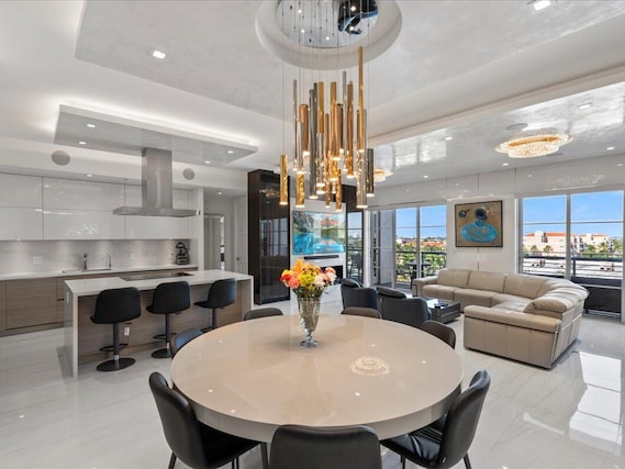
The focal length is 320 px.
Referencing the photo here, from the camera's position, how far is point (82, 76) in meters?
3.07

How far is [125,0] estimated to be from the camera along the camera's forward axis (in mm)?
1846

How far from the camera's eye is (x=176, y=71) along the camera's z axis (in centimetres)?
268

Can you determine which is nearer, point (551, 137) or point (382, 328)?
point (382, 328)

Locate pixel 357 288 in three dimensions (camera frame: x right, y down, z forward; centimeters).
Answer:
(75, 89, 531)

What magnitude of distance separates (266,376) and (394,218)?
27.5ft

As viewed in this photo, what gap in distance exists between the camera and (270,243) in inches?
294

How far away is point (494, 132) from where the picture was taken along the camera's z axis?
430 cm

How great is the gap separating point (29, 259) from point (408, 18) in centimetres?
697

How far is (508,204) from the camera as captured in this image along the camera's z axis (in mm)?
7120

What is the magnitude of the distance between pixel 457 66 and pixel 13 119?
527cm

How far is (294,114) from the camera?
2.82 meters

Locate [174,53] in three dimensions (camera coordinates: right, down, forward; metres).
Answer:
(-1.03, -1.35, 2.41)

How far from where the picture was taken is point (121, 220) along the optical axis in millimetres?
6296

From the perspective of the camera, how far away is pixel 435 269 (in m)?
8.70

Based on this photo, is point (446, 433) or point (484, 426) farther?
point (484, 426)

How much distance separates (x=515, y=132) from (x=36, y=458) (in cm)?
589

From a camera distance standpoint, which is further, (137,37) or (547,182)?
(547,182)

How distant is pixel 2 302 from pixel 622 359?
8762 millimetres

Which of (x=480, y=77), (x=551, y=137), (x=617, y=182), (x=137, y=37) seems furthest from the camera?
(x=617, y=182)

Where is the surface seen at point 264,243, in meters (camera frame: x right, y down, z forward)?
(-1.10, 0.20, 7.34)

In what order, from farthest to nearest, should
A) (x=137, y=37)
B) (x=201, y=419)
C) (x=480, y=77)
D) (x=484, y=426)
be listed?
(x=480, y=77) > (x=484, y=426) > (x=137, y=37) > (x=201, y=419)

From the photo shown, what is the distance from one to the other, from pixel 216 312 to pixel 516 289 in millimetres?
5555
